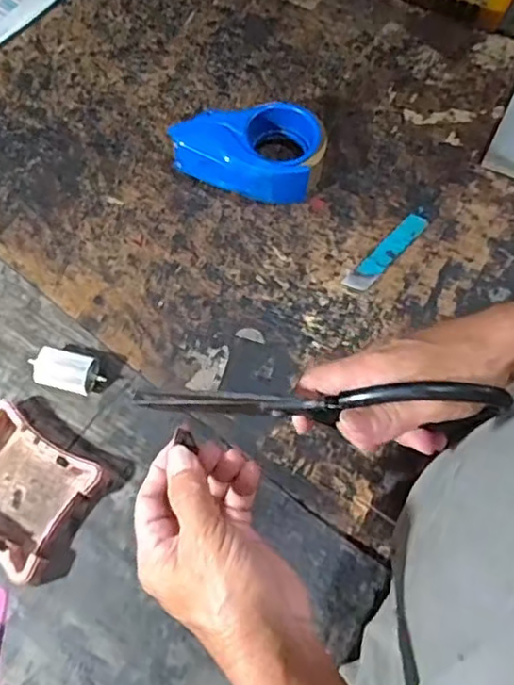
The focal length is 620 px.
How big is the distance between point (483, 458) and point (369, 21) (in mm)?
590

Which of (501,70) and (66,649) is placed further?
(501,70)

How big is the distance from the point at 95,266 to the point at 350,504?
13.17 inches

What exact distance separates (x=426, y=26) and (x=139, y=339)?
1.725 feet

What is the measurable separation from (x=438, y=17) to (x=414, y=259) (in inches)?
14.16

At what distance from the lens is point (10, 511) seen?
55.2 centimetres

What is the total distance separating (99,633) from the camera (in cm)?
52.7

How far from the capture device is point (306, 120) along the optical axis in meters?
0.636

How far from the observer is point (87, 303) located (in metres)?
0.624

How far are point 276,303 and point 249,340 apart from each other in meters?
0.047

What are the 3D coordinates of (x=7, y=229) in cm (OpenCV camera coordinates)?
(-27.2, -12.3, 64.7)

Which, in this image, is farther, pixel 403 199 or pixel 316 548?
pixel 403 199

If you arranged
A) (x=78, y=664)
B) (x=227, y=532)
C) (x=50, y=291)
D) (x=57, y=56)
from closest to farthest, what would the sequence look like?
1. (x=227, y=532)
2. (x=78, y=664)
3. (x=50, y=291)
4. (x=57, y=56)

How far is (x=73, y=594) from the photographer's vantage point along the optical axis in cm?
53.8

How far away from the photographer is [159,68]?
2.366ft

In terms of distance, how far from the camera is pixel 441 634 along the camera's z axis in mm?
349

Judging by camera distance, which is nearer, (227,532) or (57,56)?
(227,532)

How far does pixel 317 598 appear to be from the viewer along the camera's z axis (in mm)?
530

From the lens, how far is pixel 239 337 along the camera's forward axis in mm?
612

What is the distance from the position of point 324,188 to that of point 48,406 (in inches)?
14.26

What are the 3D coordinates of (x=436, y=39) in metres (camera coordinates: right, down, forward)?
(0.221, -0.375, 0.740)

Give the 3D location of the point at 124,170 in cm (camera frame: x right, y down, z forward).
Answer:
(-15.1, -19.6, 67.5)

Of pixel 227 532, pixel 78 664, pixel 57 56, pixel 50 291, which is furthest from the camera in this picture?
pixel 57 56
